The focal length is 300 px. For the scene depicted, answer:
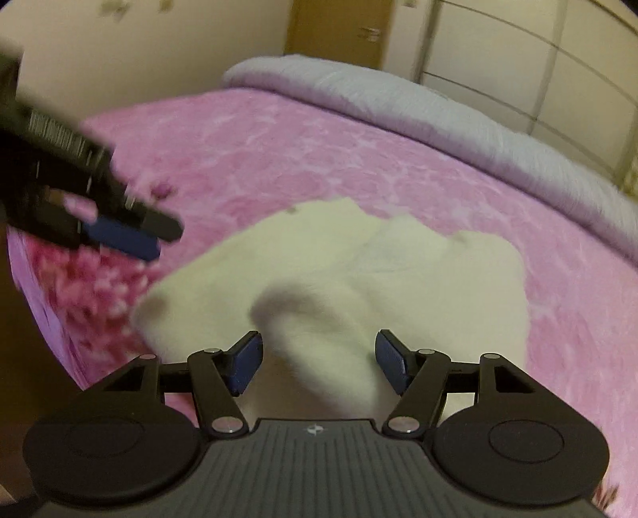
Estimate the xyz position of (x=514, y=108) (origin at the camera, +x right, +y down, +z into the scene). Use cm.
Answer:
(136.0, -112.0, 149.1)

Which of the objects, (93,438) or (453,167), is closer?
(93,438)

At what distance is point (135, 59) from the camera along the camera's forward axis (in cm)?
107.9

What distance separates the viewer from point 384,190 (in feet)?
1.62

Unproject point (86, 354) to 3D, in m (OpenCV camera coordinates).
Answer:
(-0.182, 0.066, 0.175)

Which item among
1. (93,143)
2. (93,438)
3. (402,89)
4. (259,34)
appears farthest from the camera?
(259,34)

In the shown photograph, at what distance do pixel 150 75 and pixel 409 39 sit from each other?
174.4cm

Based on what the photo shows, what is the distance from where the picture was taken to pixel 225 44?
152.8 cm

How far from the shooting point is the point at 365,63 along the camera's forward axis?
1.86m

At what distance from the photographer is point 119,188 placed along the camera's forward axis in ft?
0.40

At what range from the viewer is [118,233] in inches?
6.45

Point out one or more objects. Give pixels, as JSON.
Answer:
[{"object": "garment", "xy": [398, 259]}]

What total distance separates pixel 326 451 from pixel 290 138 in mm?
662

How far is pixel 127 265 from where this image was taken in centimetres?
24.1

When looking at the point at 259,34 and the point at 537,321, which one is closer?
the point at 537,321

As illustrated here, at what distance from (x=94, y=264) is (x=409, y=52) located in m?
2.29

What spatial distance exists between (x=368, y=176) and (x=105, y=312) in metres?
0.47

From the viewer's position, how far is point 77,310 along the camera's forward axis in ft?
0.64
